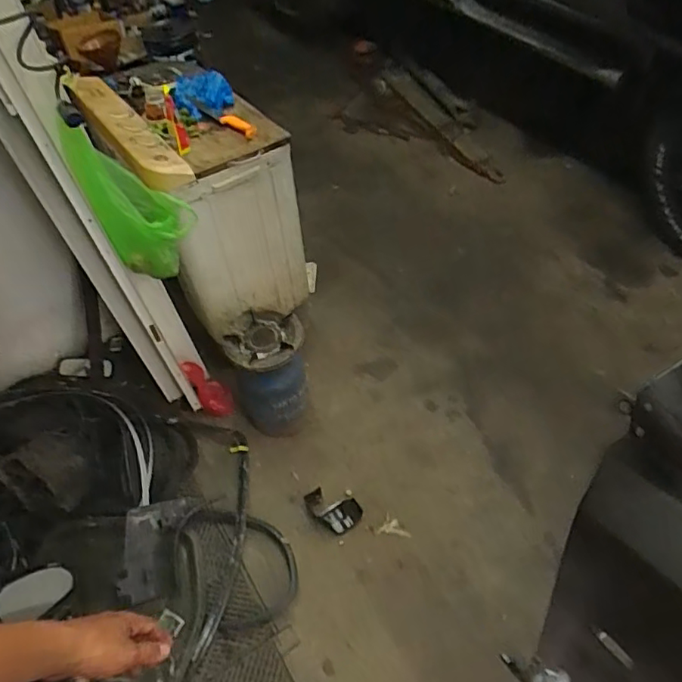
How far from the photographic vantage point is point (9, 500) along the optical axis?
57.19 inches

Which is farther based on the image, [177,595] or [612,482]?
[177,595]

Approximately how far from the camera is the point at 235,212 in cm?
140.4

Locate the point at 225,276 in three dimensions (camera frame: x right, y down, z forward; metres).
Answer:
(-0.319, -0.179, 1.512)

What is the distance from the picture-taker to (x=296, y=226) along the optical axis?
1575 mm

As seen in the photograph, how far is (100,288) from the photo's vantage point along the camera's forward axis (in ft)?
4.418

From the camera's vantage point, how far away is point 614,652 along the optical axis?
54.8 centimetres

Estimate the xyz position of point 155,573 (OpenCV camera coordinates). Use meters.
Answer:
(-0.458, 0.574, 1.349)

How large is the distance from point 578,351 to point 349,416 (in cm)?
93.7

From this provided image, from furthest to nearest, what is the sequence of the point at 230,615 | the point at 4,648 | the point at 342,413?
1. the point at 342,413
2. the point at 230,615
3. the point at 4,648

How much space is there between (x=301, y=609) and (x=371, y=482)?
371mm

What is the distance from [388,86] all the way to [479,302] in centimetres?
131.3

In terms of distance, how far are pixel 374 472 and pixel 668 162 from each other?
4.726ft

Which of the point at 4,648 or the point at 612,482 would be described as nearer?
the point at 4,648

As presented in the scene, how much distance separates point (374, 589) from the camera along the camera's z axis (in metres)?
1.353

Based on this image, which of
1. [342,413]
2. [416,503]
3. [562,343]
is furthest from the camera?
[562,343]

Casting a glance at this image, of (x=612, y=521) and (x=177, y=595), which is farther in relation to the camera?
(x=177, y=595)

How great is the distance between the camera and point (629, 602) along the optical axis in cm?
55.0

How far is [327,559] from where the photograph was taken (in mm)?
1398

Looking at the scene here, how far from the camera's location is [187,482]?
1.521 metres

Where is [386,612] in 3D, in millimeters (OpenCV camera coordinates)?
(111, 657, 1321)

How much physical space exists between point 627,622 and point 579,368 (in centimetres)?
160.7

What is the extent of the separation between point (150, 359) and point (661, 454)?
1.317 meters
